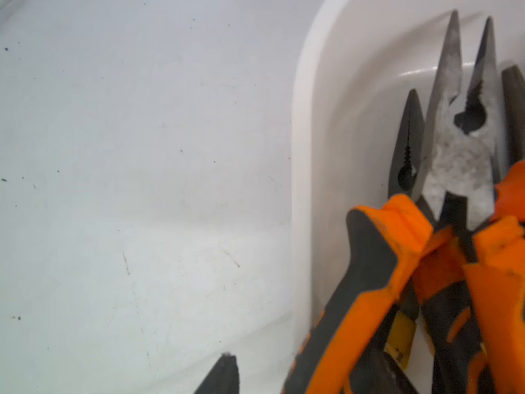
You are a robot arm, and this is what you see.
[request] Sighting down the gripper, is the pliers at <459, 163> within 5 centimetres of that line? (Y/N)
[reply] N.
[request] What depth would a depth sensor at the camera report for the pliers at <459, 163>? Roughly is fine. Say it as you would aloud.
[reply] Eight centimetres.
